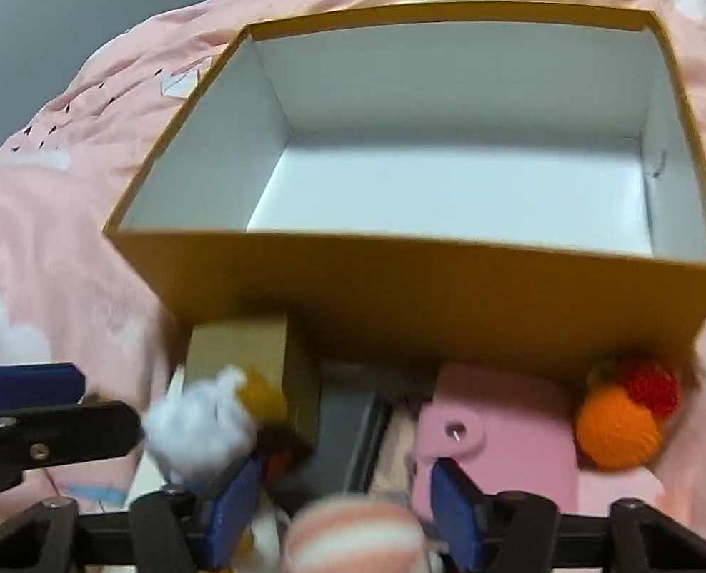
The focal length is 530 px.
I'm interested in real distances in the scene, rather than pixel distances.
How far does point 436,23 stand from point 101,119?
36.3 centimetres

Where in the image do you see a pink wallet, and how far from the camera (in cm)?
[504, 433], 23.5 cm

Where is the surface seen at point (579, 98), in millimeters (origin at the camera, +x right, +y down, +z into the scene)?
(164, -141, 351)

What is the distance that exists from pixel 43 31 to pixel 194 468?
5.196 ft

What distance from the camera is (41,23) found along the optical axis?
1.236m

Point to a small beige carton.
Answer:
(246,355)

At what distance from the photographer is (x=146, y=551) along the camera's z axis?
69 mm

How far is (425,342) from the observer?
10.77 inches

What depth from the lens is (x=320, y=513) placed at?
0.168 m

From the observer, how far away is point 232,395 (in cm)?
20.1

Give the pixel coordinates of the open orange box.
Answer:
[425,290]

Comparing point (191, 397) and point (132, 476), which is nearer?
point (191, 397)

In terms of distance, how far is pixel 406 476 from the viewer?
25.3 cm

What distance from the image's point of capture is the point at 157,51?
0.589m

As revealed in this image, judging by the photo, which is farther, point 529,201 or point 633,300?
point 529,201

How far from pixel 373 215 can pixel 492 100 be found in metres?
0.129

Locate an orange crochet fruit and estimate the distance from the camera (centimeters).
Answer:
(618, 433), 20.9 centimeters

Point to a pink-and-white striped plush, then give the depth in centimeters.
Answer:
[354,547], 15.2 centimeters

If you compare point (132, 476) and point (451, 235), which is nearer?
point (132, 476)

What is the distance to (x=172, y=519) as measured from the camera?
8.0 cm

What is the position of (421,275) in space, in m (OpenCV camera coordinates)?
(0.029, -0.005, 0.226)

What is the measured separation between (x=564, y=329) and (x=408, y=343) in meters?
0.084
